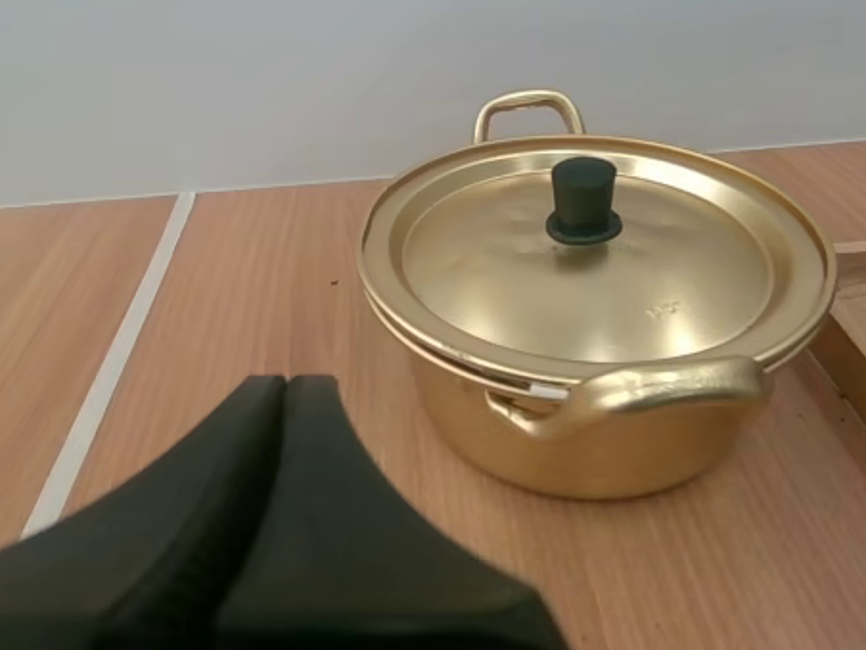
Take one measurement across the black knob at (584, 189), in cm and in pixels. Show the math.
Actual span ≈ 3.3 cm
Endpoints: (584, 156), (584, 244)
Span in the image = 244 - 156 = 88 px
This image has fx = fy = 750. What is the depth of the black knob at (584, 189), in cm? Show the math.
Depth = focal length * actual span / span in the image = 750 * 3.3 / 88 = 28.1 cm
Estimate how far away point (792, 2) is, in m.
0.435
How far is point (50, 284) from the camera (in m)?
0.424
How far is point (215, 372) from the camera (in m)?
0.345
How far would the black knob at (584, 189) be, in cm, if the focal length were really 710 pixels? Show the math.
Depth = focal length * actual span / span in the image = 710 * 3.3 / 88 = 26.6 cm
